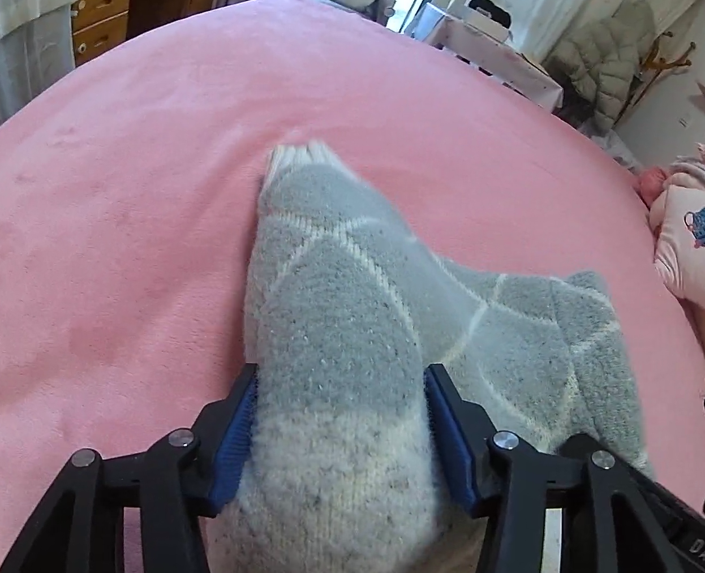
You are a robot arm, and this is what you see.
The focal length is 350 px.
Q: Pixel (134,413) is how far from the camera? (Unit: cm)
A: Around 13.7 cm.
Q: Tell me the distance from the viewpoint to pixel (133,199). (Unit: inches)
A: Approximately 7.7 in.
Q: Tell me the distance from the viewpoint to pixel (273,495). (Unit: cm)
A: Close to 7.9 cm.
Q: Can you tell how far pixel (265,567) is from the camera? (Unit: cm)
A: Approximately 7.1 cm.
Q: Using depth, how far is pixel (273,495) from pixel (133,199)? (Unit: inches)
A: I'd say 8.1 in.
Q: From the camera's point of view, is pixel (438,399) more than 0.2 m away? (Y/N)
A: N
